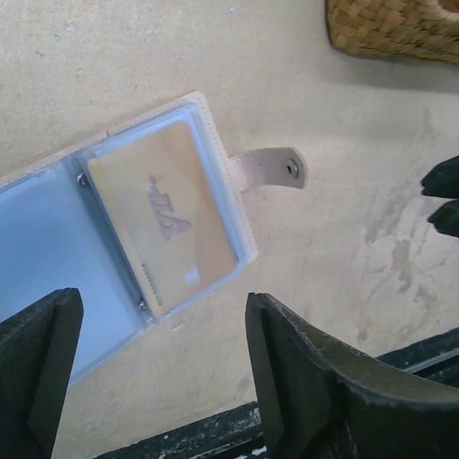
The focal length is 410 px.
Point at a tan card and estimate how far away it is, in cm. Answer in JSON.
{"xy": [164, 218], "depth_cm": 20.7}
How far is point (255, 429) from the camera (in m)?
0.282
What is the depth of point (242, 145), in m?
0.241
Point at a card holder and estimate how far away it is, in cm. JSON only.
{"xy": [69, 225], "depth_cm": 18.8}
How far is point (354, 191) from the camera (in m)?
0.299
